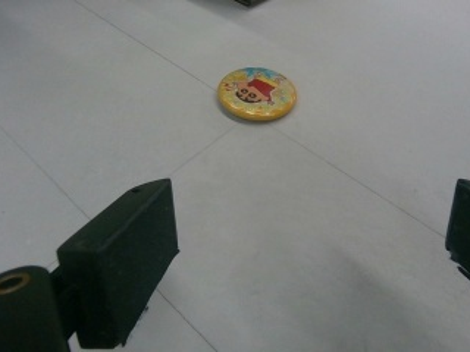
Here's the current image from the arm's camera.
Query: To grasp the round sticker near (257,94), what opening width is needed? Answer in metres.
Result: 0.043 metres
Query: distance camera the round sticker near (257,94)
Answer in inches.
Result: 6.9 inches
